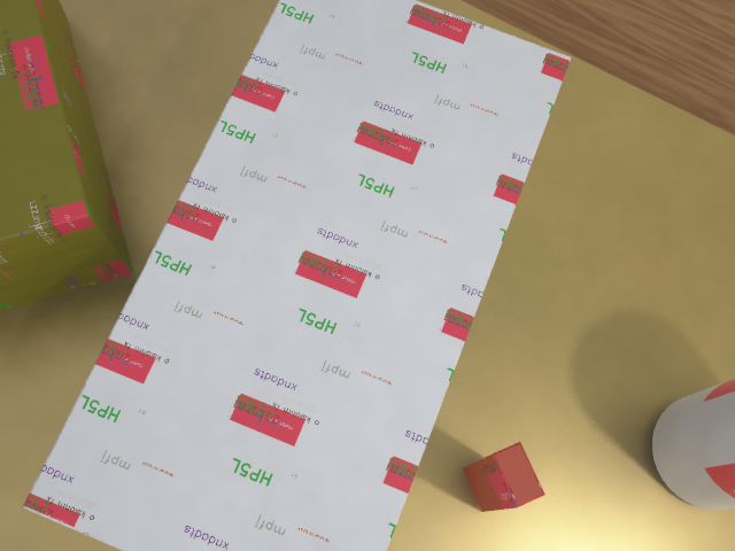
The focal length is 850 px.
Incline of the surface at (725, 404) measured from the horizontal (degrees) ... 90
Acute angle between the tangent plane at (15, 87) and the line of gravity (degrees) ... 90
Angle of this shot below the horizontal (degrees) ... 73
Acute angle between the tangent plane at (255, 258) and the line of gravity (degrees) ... 90
